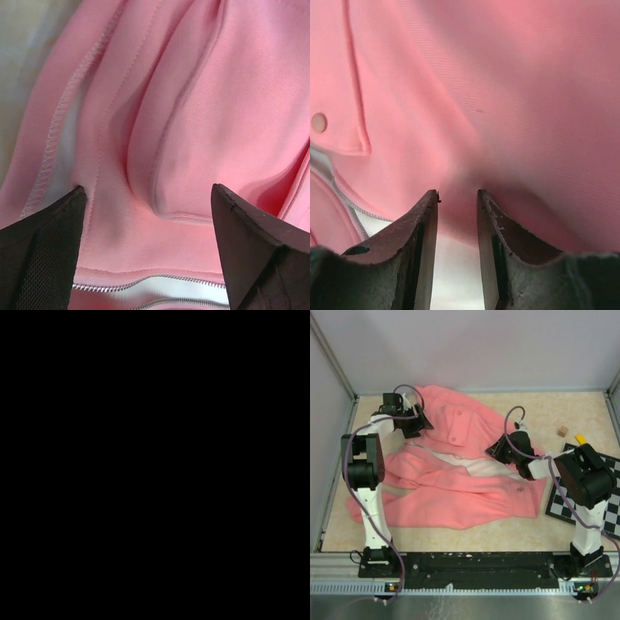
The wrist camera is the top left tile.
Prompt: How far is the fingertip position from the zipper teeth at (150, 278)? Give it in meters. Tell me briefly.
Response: Distance from the claw tips to the zipper teeth at (150, 278) is estimated at 0.088 metres.

